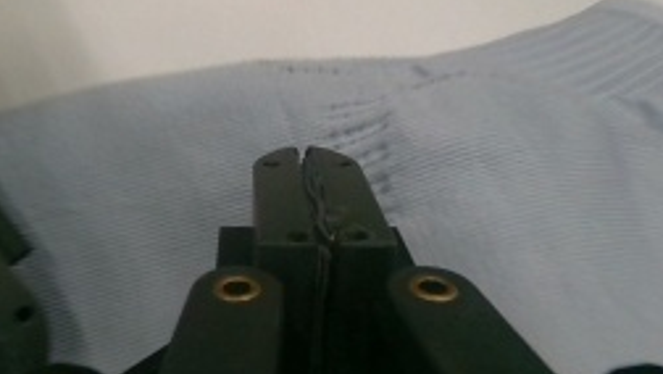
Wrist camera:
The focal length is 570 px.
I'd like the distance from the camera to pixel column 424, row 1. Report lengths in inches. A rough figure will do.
I'd estimate 10 inches.
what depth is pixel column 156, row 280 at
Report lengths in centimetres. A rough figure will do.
Its depth is about 12 centimetres.
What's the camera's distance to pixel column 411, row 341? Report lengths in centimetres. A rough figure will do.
About 7 centimetres from the camera.
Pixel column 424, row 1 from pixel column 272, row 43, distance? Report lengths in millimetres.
Around 82 millimetres.
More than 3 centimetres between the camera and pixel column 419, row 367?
Yes.
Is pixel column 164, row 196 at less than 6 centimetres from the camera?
No.
